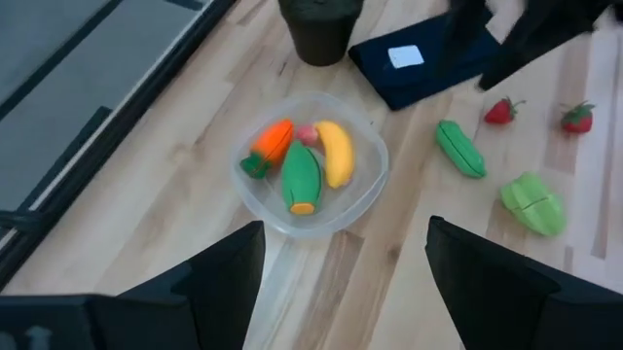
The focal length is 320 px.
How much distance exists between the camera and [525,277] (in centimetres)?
6.4

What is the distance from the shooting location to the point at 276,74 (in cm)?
48.8

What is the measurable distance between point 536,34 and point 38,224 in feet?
1.747

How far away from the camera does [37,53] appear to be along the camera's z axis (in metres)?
1.620

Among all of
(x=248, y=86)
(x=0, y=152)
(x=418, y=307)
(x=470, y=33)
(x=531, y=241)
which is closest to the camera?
(x=470, y=33)

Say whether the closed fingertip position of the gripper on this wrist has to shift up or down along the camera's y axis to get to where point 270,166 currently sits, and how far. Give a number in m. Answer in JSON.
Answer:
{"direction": "up", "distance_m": 0.033}

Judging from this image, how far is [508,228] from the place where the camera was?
383 millimetres

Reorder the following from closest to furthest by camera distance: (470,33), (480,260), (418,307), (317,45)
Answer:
(480,260) → (470,33) → (418,307) → (317,45)

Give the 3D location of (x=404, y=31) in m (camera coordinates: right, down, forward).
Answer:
(0.146, -0.238, 0.509)

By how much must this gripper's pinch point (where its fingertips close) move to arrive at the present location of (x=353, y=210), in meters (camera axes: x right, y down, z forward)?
(0.032, 0.016, 0.231)

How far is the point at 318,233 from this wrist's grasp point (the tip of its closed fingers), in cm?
24.9

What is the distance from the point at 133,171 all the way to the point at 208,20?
11.00 inches

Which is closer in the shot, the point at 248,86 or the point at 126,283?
the point at 126,283

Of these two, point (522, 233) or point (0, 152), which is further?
point (0, 152)

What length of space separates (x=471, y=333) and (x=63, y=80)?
2019 millimetres

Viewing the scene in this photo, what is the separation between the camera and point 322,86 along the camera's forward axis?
47.7 cm

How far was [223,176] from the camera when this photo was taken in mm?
416

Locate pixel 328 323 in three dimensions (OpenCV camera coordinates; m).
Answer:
(0.015, 0.158, 0.343)

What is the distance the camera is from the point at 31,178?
1329mm

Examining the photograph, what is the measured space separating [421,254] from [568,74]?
1.264ft

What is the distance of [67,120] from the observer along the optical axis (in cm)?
145.1

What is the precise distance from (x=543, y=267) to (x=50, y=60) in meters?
2.172

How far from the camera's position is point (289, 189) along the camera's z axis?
358 millimetres

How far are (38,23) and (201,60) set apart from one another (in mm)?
1912

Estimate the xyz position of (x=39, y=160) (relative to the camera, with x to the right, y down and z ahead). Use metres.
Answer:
(-1.204, -0.076, 1.364)

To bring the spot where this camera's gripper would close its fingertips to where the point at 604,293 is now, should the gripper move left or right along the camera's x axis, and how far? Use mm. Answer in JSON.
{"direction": "right", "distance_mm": 45}
